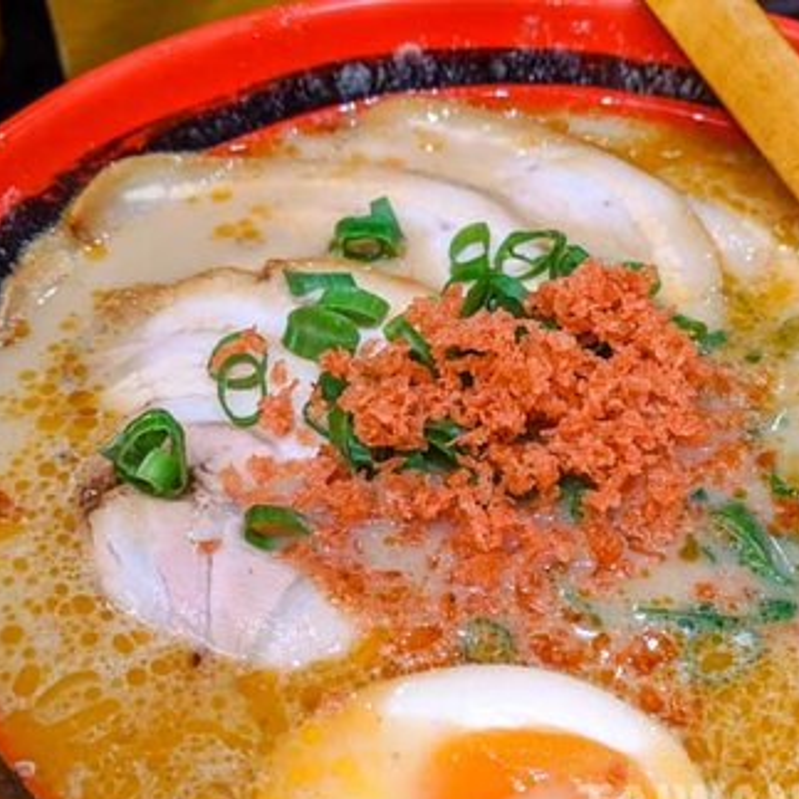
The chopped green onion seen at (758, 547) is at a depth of 13 inches.
